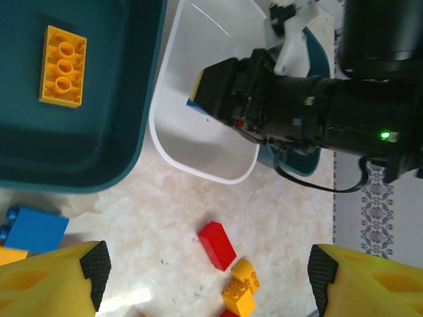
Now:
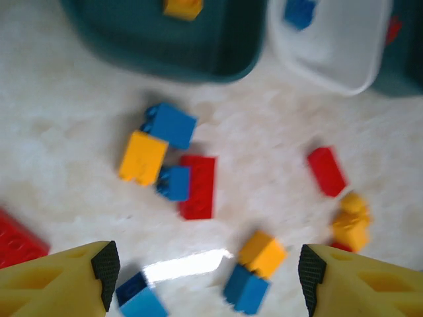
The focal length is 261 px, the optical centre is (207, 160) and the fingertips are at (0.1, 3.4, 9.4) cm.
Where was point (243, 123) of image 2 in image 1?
[131, 208]
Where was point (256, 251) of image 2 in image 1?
out of view
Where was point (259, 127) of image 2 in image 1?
[148, 209]
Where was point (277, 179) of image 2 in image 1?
[168, 258]
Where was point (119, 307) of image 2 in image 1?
out of view
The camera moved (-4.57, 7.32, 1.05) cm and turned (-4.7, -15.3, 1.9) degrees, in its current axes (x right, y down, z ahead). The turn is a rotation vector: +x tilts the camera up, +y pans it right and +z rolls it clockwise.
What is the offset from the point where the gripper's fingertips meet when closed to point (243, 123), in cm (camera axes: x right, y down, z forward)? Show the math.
Same point in image 1: (131, 208)
Lens distortion: small
With the camera's turn undone = (131, 208) rotated by (4.7, 15.3, -1.9) degrees = (204, 186)
Parallax in y = 186 - 123 = 63 px
Pixels from centre = 186 - 160 = 26 px
Depth = (focal length · move down - pixels from centre · move ahead) / parallax = (261 · 7.32 - 26 · 1.05) / 63 = (1910.52 - 27.3) / 63 = 1883.22 / 63 = 29.9 cm
Right of the camera = (x - centre x) · depth / focal length = (243 - 207) · 29.9 / 261 = 4.1 cm
Down from the camera = (y - centre y) · depth / focal length = (123 - 160) · 29.9 / 261 = -4.2 cm
Offset = (right, down, depth) - fingertips = (4.1, -4.2, 29.9) - (0.1, 3.4, 9.4) = (4.0, -7.6, 20.5) cm
Between the fingers? no
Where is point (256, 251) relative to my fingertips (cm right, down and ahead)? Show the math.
Same point in image 1: out of view, so can't triangulate
Depth by eye ≈ 29.0 cm
Right of the camera = (x - centre x) · depth / focal length = (256 - 207) · 29.0 / 261 = 5.4 cm
Down from the camera = (y - centre y) · depth / focal length = (251 - 160) · 29.0 / 261 = 10.1 cm
Offset = (right, down, depth) - fingertips = (5.4, 10.1, 29.0) - (0.1, 3.4, 9.4) = (5.3, 6.7, 19.6) cm
Between the fingers? no
